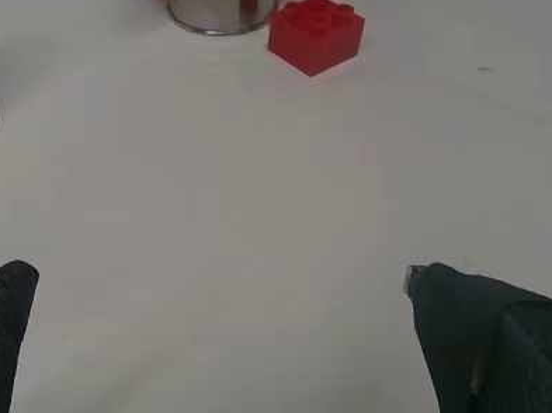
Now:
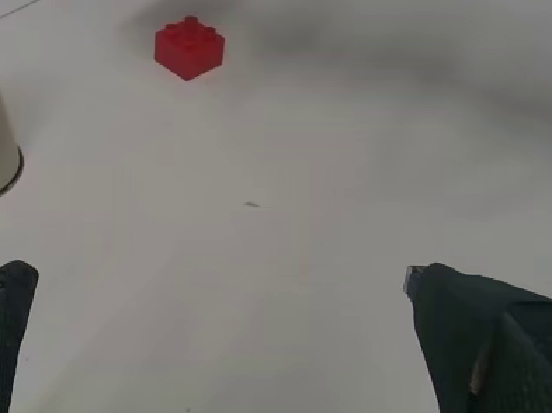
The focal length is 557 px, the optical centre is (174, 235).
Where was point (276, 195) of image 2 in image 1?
[507, 79]
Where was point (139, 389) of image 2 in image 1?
[345, 208]
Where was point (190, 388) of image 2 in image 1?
[397, 216]
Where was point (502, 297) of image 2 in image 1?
on the gripper
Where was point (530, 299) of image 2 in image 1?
on the gripper
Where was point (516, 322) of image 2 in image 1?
on the gripper
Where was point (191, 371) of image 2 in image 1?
[400, 203]
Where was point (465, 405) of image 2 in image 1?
on the gripper
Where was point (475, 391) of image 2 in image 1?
on the gripper
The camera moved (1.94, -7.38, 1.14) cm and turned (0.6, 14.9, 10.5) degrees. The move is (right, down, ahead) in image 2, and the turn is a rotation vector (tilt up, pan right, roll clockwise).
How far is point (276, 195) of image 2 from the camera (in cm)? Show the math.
In image 1: (507, 79)
Lens distortion: too large to triangulate
Estimated depth ≈ 28.5 cm
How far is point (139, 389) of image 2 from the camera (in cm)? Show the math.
In image 1: (345, 208)
Lens distortion: small
Corrected for the turn = (345, 208) rotated by (-0.6, -14.9, -10.5) degrees = (189, 198)
Shift in y = 198 - 389 = -191 px
Pixels from centre = 198 - 235 = -37 px
Depth = (focal length * move down - pixels from centre * move ahead) / shift = (557 * (-7.38) - (-37) * 1.14) / (-191) = (-4110.66 - (-42.18)) / (-191) = -4068.48 / (-191) = 21.3 cm
